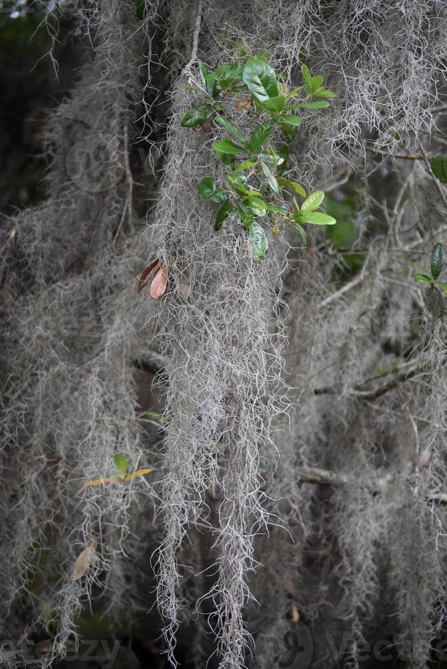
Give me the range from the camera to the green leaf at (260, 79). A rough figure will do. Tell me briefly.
That's 1.0 metres.
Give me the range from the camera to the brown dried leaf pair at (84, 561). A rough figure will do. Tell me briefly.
That's 1.3 metres.
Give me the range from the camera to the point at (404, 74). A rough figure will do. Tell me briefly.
That's 1.2 metres.
